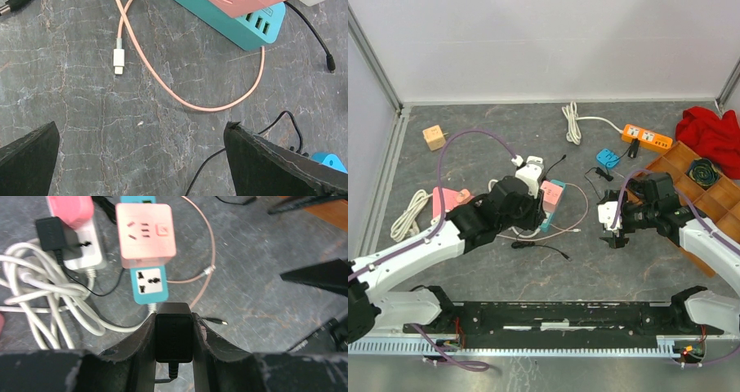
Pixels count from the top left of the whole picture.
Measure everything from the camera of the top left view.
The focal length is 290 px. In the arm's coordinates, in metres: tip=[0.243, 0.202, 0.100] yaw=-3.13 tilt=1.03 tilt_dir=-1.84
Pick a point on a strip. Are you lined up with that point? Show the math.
Strip: at (210, 6)
Going straight down, the gripper lands at: (93, 125)
Error right in the image ≈ 0.094 m
Error up in the image ≈ 0.102 m
Image right, in the arm's axes = (cos(yaw), sin(yaw)) = (cos(-3.13), sin(-3.13)) = (-1.000, -0.012)
Image up, in the arm's axes = (-sin(yaw), cos(yaw)) = (0.012, -1.000)
Move = error right × image right + error up × image up = 0.094 × (-1.000, -0.012) + 0.102 × (0.012, -1.000) = (-0.093, -0.103) m
New position = tip + move = (0.243, 0.202) + (-0.093, -0.103) = (0.150, 0.099) m
Length of the move = √((-0.093)² + (-0.103)²) = 0.139 m
Lined up (within 0.02 m)? 0.139 ≥ 0.02, so no
